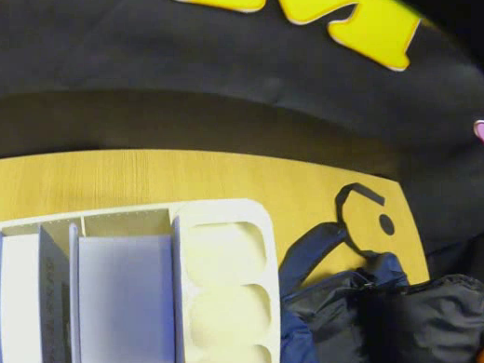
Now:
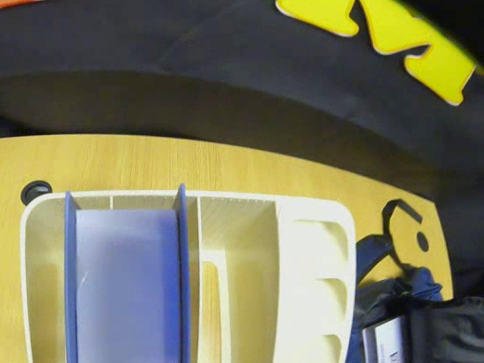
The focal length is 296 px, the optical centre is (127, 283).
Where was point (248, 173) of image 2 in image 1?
[177, 177]
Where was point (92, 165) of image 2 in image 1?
[19, 188]
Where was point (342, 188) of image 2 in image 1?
[287, 179]
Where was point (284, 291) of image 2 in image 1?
[189, 304]
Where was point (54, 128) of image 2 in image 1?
out of view
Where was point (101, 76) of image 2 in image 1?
[12, 101]
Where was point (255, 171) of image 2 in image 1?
[185, 174]
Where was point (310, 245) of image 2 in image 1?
[218, 250]
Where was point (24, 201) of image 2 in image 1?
out of view
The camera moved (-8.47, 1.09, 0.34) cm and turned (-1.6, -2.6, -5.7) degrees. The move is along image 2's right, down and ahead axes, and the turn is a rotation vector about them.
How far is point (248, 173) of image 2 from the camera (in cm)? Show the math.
Match in image 1: (177, 177)
Lens distortion: too large to triangulate
Depth ≈ 45.5 cm
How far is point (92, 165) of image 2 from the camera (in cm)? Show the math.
Match in image 1: (19, 188)
Lens distortion: too large to triangulate
Depth ≈ 45.6 cm
